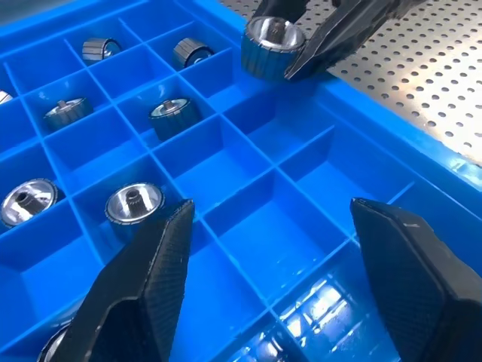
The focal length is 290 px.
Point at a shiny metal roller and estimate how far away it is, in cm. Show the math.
Position in the image: (273, 41)
Endpoints: (242, 39), (296, 56)
Apparent span = √((296 − 242)² + (56 − 39)²) = 57 px
Real span ≈ 3.2 cm
Distance from the camera = focal length × real span ÷ apparent span = 290 × 3.2 ÷ 57 = 16.3 cm
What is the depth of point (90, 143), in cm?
20.8
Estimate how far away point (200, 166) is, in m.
0.208
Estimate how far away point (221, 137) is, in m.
0.205
